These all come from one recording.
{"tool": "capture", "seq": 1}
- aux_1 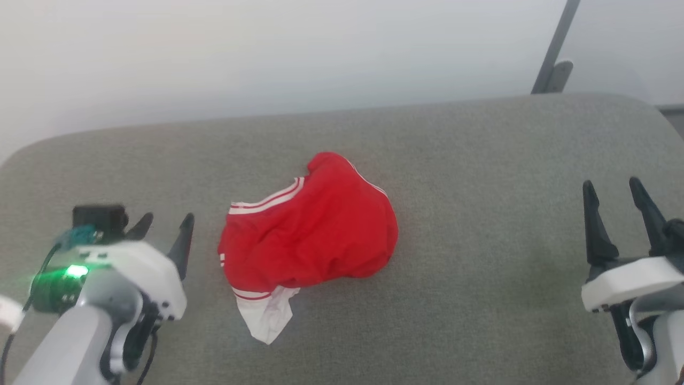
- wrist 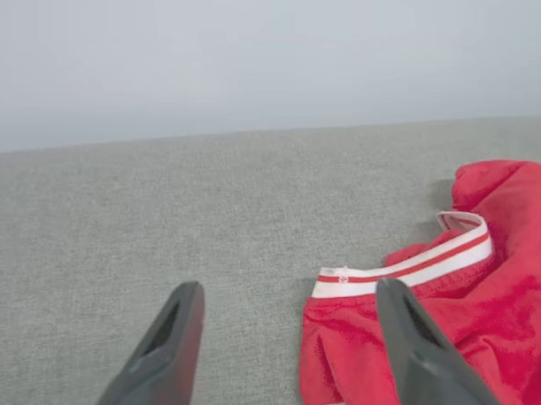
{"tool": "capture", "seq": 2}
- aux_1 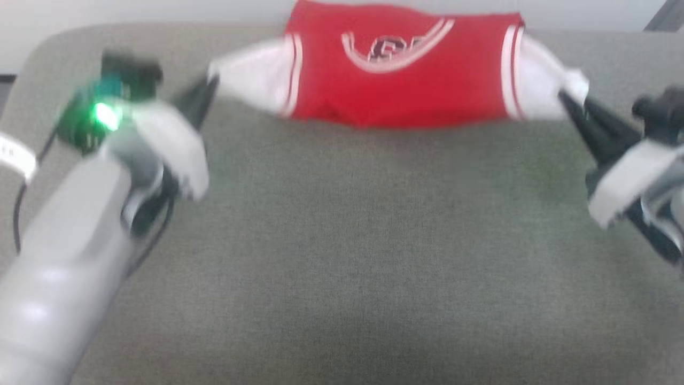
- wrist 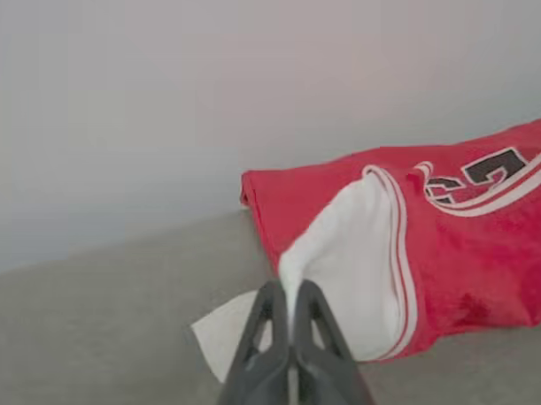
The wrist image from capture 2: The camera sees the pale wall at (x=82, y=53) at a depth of 37 cm.
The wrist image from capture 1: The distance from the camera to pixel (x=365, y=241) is 30 cm.
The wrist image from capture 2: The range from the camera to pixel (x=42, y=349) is 27 cm.
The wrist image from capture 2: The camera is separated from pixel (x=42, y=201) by 45 cm.
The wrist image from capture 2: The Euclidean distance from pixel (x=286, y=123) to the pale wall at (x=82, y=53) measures 20 cm.
